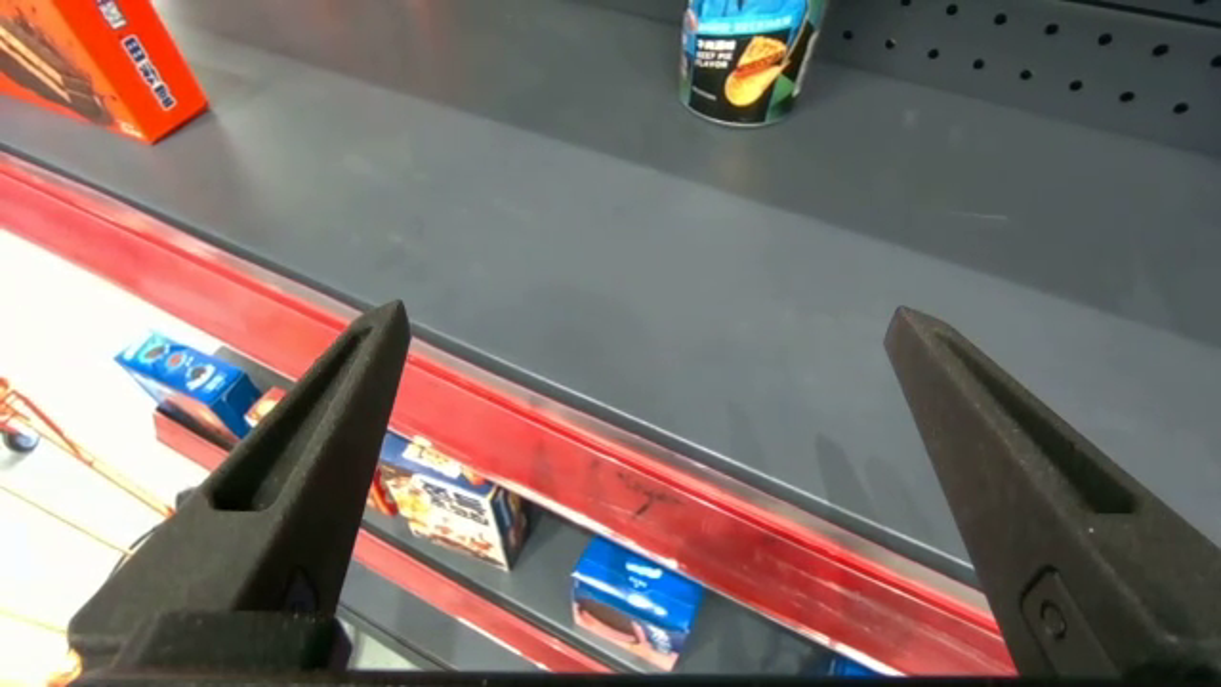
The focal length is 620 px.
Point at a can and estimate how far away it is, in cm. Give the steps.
Position in the image: (748, 37)
Edges: (682, 62), (806, 62)
Apparent size = 806 - 682 = 124 px
Real size ≈ 6.8 cm
Distance = focal length * real size / apparent size = 620 * 6.8 / 124 = 34.0 cm
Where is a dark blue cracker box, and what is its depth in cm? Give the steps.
Position in the image: (638, 600)
Edges: (573, 573), (689, 631)
Apparent size = sqrt((689 - 573)^2 + (631 - 573)^2) = 130 px
Real size ≈ 8.7 cm
Distance = focal length * real size / apparent size = 620 * 8.7 / 130 = 41.5 cm
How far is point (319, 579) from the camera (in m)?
0.08
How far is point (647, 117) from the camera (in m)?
0.37
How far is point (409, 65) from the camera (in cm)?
40.0
